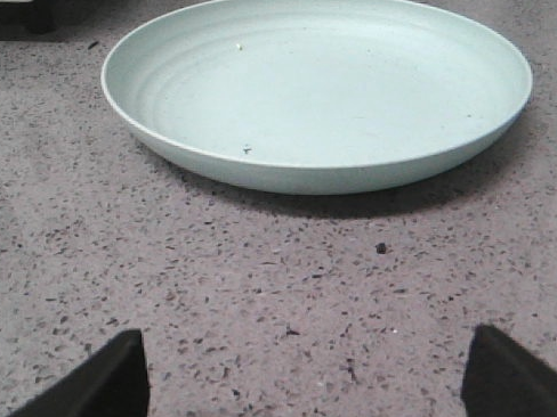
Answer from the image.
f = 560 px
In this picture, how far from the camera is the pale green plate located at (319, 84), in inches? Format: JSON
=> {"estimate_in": 12.0}
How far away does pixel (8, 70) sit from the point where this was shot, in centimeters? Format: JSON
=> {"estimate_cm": 33.6}
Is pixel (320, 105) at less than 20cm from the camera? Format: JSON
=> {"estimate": false}
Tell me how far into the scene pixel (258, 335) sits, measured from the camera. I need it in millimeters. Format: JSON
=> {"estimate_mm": 172}
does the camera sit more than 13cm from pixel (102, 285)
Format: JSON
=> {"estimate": true}
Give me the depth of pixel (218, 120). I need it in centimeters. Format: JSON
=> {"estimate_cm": 27.6}
